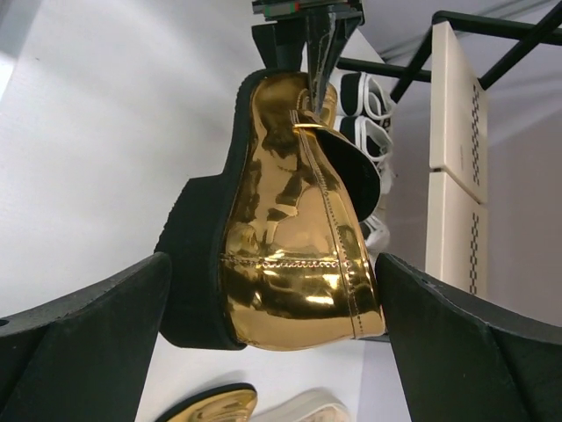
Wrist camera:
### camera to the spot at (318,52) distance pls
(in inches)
Roughly 10.9 inches

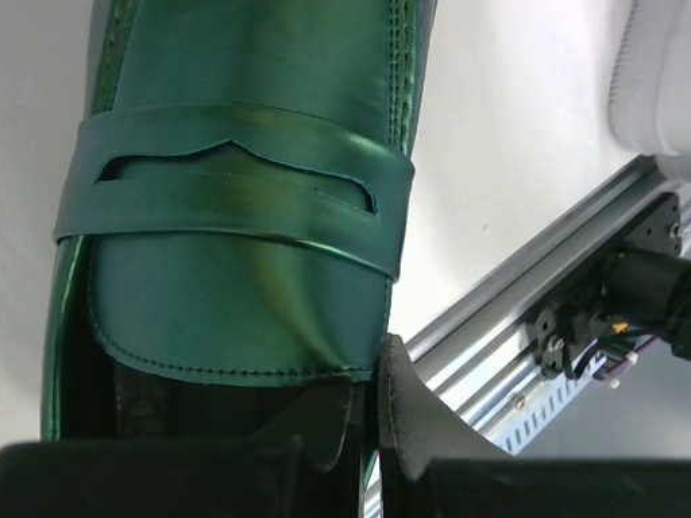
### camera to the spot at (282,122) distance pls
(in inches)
Roughly 4.3 inches

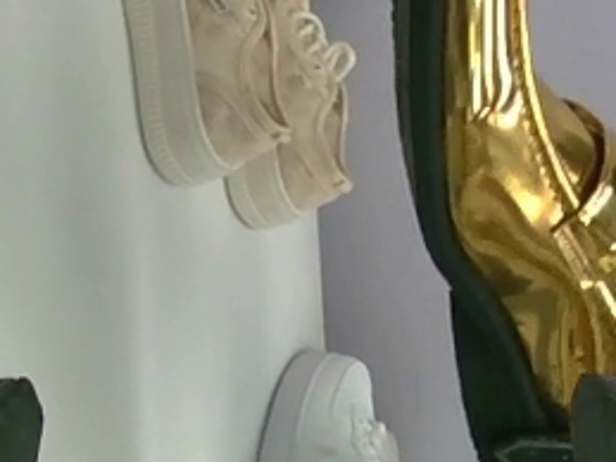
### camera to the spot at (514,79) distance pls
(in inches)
Roughly 12.1 inches

